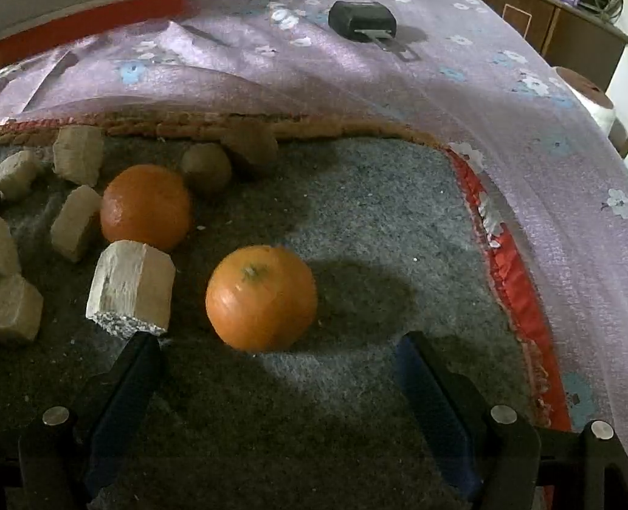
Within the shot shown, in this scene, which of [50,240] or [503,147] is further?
[503,147]

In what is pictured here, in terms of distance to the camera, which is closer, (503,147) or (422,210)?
(422,210)

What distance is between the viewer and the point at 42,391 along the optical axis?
0.098 metres

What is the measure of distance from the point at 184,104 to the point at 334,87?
92 millimetres

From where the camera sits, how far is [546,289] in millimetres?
141

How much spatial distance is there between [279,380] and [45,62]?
1.144ft

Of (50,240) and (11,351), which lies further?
(50,240)

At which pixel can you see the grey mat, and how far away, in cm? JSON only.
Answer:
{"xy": [330, 448], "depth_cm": 10.1}

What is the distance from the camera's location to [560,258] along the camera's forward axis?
5.99 inches

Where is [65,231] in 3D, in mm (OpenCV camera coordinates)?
(-92, -8, 117)

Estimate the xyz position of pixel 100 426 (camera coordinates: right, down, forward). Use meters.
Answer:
(-0.044, 0.037, 0.064)

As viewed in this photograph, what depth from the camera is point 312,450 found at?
0.330ft

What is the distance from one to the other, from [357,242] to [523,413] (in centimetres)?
9.0

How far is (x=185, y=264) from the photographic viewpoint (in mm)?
134

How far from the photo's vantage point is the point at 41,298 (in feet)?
0.373

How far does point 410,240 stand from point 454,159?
2.04 inches

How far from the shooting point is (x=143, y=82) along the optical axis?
20.7 cm

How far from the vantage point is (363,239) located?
14.6 centimetres
